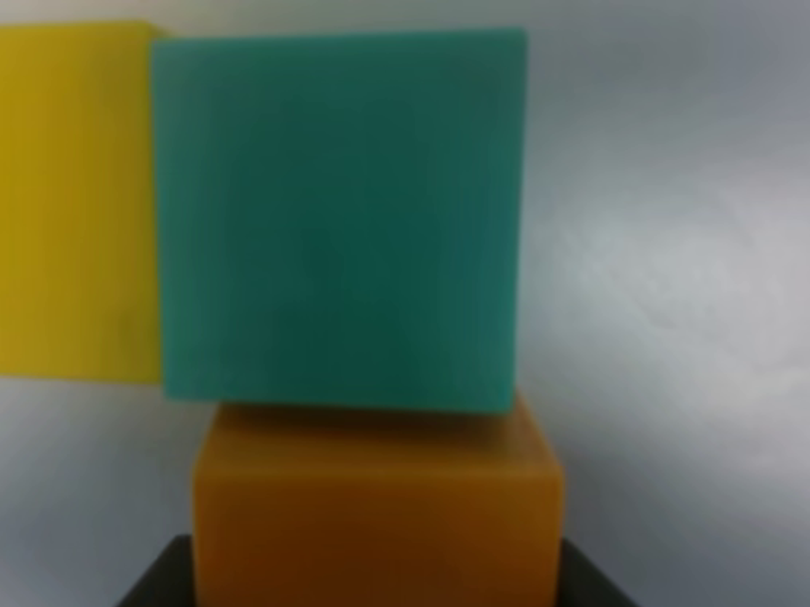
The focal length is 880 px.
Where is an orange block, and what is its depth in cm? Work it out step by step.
Pixel: (372, 553)
Opposite edges: (193, 546), (558, 546)
Size in the image = 558 − 193 = 365 px
Actual size ≈ 4.0 cm
Depth = focal length × actual size / size in the image = 880 × 4.0 / 365 = 9.6 cm
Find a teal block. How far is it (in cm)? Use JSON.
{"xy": [335, 220], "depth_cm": 9.7}
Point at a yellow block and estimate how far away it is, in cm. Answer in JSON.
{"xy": [16, 204], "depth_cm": 12.8}
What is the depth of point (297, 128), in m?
0.096
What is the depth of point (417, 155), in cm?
9.4
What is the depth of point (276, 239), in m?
0.098
